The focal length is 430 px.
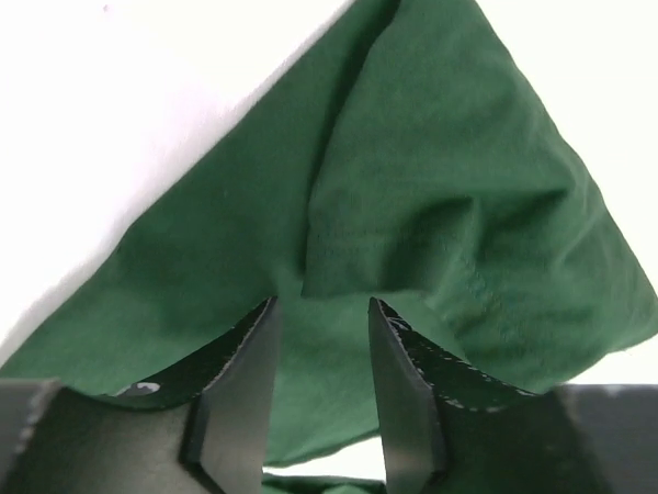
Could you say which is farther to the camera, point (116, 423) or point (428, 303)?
point (428, 303)

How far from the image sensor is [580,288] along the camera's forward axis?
0.15 metres

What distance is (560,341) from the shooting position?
0.538 feet

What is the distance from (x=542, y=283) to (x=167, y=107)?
132mm

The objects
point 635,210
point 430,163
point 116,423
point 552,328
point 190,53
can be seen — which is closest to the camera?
point 116,423

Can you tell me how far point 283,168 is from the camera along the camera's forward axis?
0.421ft

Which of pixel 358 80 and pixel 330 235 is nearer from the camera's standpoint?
pixel 358 80

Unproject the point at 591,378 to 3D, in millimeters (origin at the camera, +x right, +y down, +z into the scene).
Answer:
(161, 80, 260)

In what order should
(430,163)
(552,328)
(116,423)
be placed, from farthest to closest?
(552,328) > (430,163) > (116,423)

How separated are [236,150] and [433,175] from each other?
0.06 m

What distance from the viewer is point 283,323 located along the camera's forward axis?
6.15 inches

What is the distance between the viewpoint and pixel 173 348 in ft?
0.48

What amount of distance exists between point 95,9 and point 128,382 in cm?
11.2

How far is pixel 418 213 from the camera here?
148mm

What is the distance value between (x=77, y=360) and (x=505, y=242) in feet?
0.48

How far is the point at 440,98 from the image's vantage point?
0.403 ft

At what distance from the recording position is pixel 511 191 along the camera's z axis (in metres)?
0.14

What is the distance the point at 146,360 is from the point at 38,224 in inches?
2.17

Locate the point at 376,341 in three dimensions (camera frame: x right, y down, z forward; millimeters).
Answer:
(14, 28, 125)

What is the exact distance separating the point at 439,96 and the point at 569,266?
0.246ft

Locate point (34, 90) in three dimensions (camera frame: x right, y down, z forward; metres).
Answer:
(-0.070, -0.037, 0.102)

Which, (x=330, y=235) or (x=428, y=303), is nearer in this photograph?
(x=330, y=235)

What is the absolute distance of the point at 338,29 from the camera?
0.11 metres
